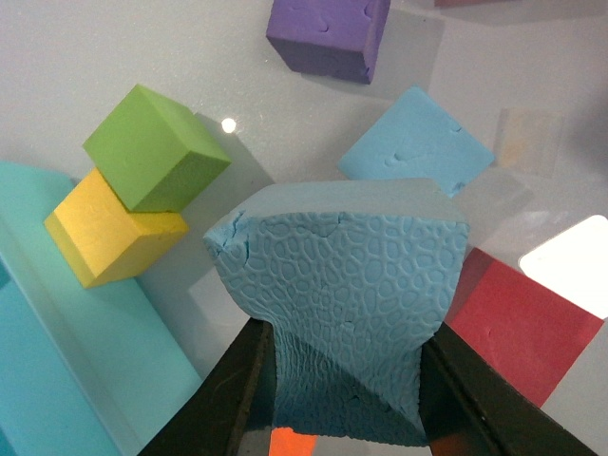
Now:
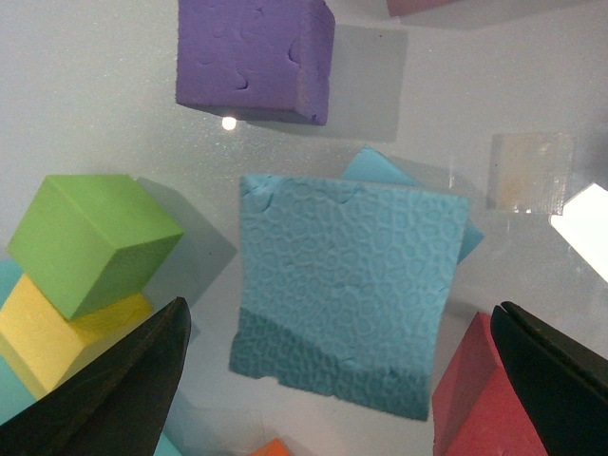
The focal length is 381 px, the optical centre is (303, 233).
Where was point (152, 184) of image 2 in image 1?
[207, 119]
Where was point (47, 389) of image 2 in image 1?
[94, 273]
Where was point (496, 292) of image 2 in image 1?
[490, 235]
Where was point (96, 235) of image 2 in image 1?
[173, 137]
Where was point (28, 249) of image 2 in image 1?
[104, 145]
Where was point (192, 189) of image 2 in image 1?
[243, 127]
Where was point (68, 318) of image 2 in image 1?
[130, 209]
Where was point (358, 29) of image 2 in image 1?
[406, 14]
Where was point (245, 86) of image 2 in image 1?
[326, 30]
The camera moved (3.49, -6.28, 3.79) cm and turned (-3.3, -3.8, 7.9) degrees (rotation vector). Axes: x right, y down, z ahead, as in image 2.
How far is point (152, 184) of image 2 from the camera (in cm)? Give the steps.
Same point in image 1: (207, 119)
Lens distortion: small
With the camera's turn undone = (207, 119) rotated by (3.3, 3.8, -7.9) degrees = (216, 109)
Shift in y = 109 - 184 = -75 px
Pixels from centre = 109 - 233 = -124 px
Depth = (focal length × move down - pixels from centre × move ahead) / shift = (381 × (-6.28) - (-124) × 3.79) / (-75) = (-2392.68 - (-469.96)) / (-75) = -1922.72 / (-75) = 25.6 cm
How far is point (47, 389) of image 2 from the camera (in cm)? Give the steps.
Same point in image 1: (94, 273)
Lens distortion: small
With the camera's turn undone = (94, 273) rotated by (3.3, 3.8, -7.9) degrees = (132, 276)
Shift in y = 276 - 389 = -113 px
Pixels from centre = 276 - 233 = 43 px
Depth = (focal length × move down - pixels from centre × move ahead) / shift = (381 × (-6.28) - 43 × 3.79) / (-113) = (-2392.68 - 162.97) / (-113) = -2555.65 / (-113) = 22.6 cm
